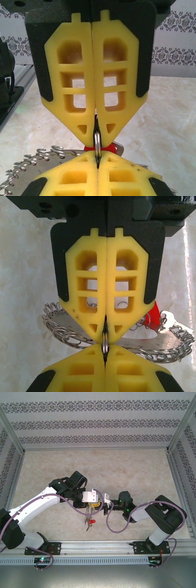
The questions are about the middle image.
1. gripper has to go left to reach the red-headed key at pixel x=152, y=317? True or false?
false
